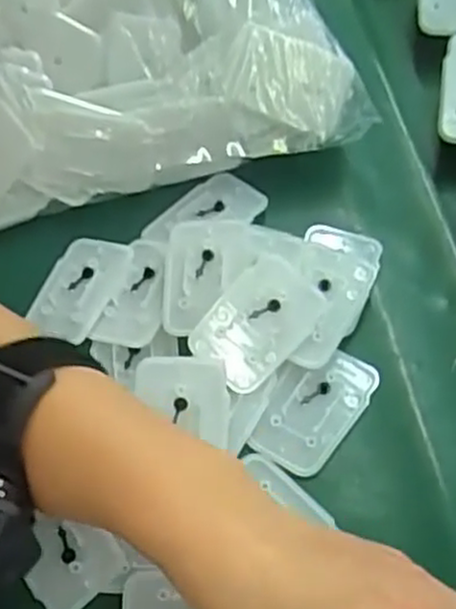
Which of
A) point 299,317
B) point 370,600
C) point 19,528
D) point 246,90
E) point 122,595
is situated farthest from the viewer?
point 246,90

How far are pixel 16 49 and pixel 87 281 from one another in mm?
132

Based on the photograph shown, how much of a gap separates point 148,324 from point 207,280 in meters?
0.038

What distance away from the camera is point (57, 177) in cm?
42.2

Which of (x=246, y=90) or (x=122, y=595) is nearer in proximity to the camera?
(x=122, y=595)

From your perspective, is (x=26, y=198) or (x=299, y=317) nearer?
(x=299, y=317)

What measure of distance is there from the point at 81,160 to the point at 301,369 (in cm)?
17.1

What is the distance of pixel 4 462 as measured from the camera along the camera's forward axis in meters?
0.267

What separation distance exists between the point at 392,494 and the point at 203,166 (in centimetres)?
21.1

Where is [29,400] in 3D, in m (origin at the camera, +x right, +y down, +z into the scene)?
(-0.073, 0.035, 0.261)

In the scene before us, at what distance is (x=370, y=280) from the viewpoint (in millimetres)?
376

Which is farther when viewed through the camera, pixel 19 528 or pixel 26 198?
pixel 26 198

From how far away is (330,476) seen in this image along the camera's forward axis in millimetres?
332

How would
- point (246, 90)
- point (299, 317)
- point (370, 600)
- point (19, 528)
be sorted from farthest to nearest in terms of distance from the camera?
point (246, 90), point (299, 317), point (19, 528), point (370, 600)

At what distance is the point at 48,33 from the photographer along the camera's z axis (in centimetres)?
43.0

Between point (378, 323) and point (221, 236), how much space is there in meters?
0.095

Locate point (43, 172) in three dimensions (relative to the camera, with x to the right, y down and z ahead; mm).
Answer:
(-103, -71, 421)

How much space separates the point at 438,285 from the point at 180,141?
16.1 centimetres

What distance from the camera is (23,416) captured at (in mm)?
258

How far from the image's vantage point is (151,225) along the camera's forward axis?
419 millimetres

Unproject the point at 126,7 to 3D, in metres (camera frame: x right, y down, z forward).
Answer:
(-0.055, -0.159, 0.424)

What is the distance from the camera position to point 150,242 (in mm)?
412

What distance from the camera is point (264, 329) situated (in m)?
0.358
